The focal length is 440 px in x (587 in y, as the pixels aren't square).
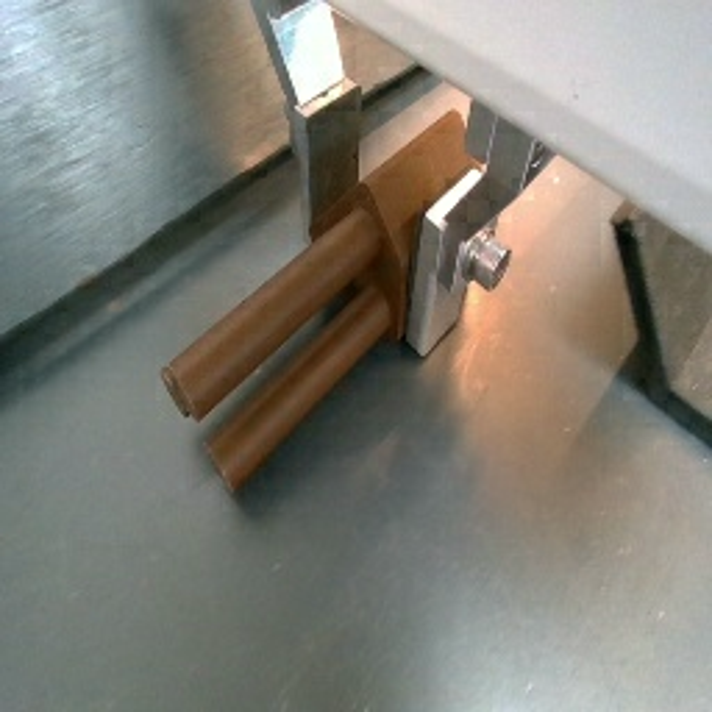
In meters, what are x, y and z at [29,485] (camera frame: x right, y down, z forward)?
(-0.089, 0.026, 0.120)

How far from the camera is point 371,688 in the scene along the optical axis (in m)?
0.09

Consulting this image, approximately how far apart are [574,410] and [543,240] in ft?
0.19

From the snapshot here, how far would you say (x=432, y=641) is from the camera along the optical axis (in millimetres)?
99

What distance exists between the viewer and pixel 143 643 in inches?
3.93

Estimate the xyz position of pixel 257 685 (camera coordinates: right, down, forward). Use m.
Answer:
(-0.020, 0.054, 0.095)

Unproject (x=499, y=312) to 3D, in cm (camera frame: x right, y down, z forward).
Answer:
(5.1, -1.2, 14.7)

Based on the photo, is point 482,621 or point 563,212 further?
point 563,212

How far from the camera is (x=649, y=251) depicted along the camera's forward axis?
114 millimetres

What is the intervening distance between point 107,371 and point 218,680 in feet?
0.27

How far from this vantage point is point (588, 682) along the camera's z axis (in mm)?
94

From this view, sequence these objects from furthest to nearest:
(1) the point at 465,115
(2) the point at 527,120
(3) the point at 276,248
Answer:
(1) the point at 465,115 → (3) the point at 276,248 → (2) the point at 527,120

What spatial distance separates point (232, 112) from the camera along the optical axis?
0.17 m

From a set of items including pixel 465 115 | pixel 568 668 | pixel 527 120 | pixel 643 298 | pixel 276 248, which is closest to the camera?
pixel 527 120

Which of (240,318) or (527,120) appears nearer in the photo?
(527,120)

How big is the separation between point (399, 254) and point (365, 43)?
0.12 m

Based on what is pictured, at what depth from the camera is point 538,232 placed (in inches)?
6.55

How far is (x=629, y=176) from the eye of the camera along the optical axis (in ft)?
0.20

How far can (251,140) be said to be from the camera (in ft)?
0.57

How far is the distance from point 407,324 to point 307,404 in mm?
39

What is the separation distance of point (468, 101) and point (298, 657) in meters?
0.20

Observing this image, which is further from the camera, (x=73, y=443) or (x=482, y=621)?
(x=73, y=443)

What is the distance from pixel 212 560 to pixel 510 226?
0.451 feet
